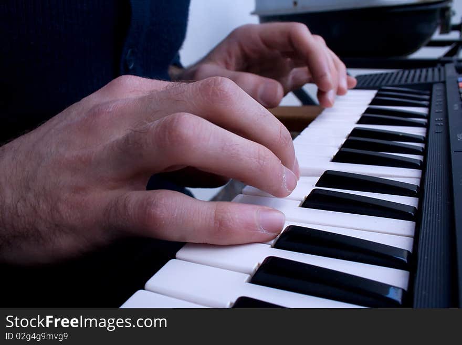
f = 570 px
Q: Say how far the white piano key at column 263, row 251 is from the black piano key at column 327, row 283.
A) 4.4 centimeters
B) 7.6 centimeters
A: A) 4.4 centimeters
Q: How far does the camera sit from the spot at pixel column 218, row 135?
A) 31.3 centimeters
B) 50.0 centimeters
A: A) 31.3 centimeters
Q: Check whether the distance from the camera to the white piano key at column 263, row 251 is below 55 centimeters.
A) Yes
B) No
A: A) Yes
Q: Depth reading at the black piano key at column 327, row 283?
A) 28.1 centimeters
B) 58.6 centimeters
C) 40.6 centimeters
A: A) 28.1 centimeters
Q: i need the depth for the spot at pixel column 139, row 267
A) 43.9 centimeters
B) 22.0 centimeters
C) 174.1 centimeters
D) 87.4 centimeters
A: A) 43.9 centimeters
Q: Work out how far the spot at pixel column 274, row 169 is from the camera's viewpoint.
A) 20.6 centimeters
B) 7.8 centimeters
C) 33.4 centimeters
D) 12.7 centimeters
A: C) 33.4 centimeters
